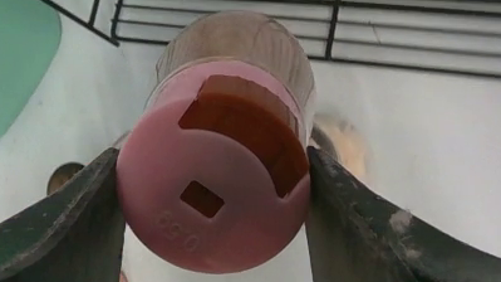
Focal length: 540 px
The pink-lidded jar width? 40mm
Quick one: depth of the pink-lidded jar? 120mm
